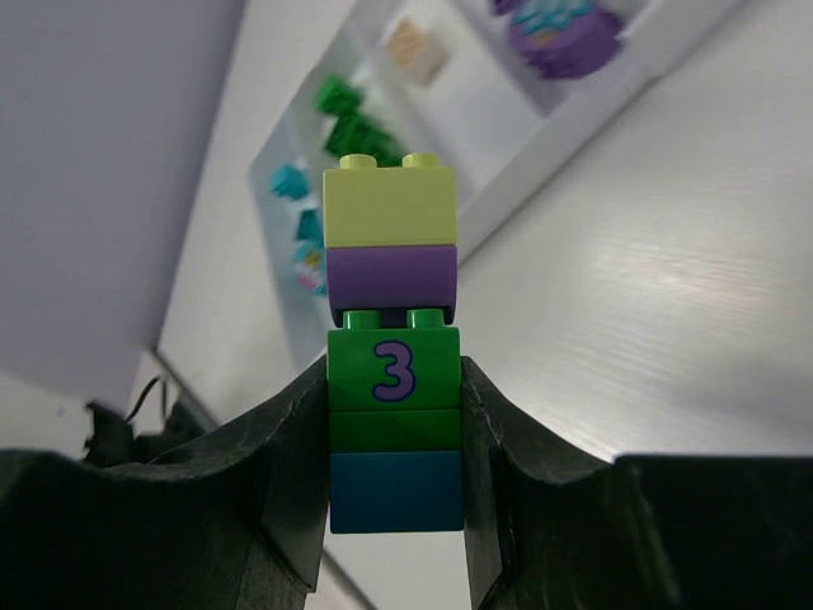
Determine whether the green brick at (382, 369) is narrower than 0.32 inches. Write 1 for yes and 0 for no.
0
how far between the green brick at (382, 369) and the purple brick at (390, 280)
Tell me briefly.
Estimated: 0.8 inches.
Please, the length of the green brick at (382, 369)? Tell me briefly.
It comes to about 1.2 inches.
